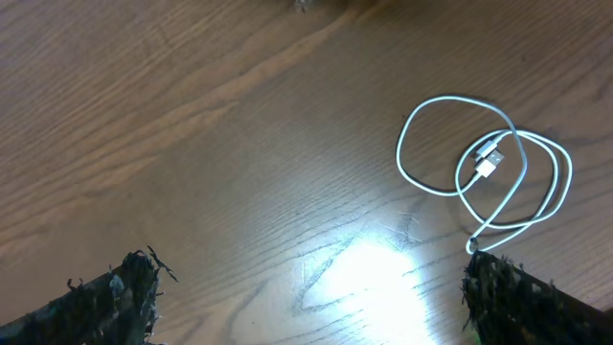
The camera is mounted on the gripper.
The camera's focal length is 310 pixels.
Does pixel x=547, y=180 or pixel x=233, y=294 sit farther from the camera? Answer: pixel x=233, y=294
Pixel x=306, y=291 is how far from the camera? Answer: 34.3 cm
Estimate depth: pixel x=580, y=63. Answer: 28.0 cm
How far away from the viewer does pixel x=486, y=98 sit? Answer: 29.2 cm
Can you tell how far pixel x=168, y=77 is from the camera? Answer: 31.9 cm
